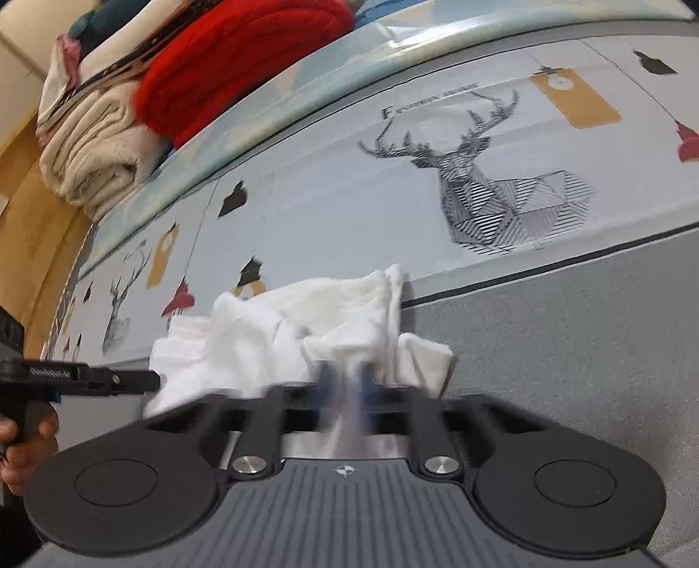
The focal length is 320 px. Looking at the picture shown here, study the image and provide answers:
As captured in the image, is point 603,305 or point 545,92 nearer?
point 603,305

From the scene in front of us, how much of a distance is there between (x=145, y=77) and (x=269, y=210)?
64.3cm

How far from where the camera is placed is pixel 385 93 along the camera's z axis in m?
0.39

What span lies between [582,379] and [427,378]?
0.10 meters

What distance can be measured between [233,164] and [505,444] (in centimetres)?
56.0

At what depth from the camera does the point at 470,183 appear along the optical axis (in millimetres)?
254

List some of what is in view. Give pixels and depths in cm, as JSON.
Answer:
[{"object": "red blanket", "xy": [235, 56], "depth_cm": 54.9}]

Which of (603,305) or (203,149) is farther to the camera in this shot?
(203,149)

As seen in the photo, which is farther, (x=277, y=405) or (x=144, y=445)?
(x=277, y=405)

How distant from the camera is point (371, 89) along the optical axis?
405 mm

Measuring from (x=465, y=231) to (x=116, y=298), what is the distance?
634mm

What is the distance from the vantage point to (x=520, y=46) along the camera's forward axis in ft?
1.00

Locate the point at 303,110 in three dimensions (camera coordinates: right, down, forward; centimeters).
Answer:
(-6.8, -28.5, 45.5)

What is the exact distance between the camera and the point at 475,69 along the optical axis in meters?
0.32

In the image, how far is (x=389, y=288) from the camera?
0.21 m

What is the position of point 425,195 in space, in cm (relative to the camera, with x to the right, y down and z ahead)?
(6.9, -8.4, 27.2)

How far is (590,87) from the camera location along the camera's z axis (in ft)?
0.74

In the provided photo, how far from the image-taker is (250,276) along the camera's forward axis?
0.34 m
